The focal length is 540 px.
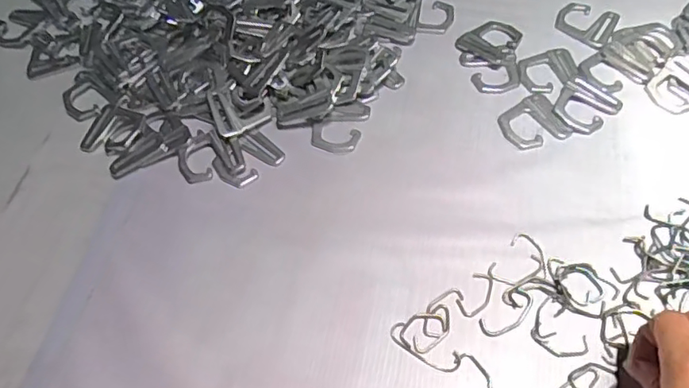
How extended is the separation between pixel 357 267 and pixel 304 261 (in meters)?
0.039

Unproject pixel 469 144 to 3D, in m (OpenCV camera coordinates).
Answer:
(0.101, -0.040, 0.441)

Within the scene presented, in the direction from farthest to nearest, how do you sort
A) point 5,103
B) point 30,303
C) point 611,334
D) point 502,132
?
1. point 5,103
2. point 502,132
3. point 30,303
4. point 611,334

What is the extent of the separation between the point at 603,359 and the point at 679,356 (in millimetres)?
73

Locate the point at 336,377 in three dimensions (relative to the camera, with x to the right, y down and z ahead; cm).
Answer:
(-0.5, 11.8, 35.1)

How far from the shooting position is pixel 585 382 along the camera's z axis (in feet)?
1.124

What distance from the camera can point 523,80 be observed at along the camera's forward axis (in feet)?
1.557

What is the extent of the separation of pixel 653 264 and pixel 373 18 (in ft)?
1.038

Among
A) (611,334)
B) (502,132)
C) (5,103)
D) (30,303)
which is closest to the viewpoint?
(611,334)

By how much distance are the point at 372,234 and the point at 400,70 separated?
166 millimetres

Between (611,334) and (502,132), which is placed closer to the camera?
(611,334)

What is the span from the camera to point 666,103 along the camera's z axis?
1.493 feet

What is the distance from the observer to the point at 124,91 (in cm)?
48.8

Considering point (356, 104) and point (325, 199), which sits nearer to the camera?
point (325, 199)

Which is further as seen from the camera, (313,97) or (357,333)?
(313,97)

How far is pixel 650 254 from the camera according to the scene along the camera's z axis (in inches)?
15.12

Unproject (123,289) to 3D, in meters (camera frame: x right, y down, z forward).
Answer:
(-0.159, 0.068, 0.393)

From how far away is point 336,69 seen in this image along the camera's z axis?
1.540 feet

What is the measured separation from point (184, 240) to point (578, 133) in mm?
322

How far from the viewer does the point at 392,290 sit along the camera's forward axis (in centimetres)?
37.9

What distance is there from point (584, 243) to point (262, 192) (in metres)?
0.243

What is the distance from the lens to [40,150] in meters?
0.468

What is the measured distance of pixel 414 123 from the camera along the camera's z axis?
0.456 metres
